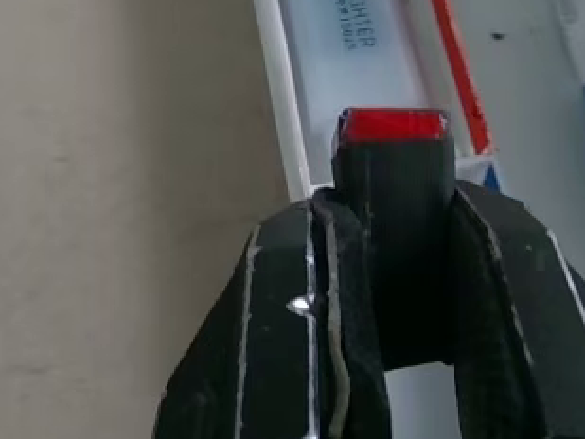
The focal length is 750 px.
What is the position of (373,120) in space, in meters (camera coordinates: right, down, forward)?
(0.010, -0.012, 0.091)

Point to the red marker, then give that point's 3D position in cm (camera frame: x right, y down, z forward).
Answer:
(390,129), at (1.2, -1.1, 8.9)

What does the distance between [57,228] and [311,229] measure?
94 mm

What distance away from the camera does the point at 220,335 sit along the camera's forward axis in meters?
0.069

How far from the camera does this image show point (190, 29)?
0.172 meters

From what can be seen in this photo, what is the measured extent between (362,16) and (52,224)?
0.080 metres

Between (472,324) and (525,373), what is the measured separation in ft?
0.046

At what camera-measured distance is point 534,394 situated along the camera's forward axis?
6.3 cm

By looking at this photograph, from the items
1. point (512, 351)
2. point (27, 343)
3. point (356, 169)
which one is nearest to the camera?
point (512, 351)

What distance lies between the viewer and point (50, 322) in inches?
6.13

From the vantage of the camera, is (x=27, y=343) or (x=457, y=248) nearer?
(x=457, y=248)

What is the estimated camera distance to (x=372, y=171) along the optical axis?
88 millimetres

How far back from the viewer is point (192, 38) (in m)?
0.172

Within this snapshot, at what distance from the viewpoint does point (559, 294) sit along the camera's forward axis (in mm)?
71

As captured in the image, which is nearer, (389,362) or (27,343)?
(389,362)

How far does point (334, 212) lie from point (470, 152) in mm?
77

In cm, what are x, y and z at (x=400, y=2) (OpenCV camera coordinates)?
(2.5, -4.9, 16.6)

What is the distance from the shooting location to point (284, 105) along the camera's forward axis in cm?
16.1
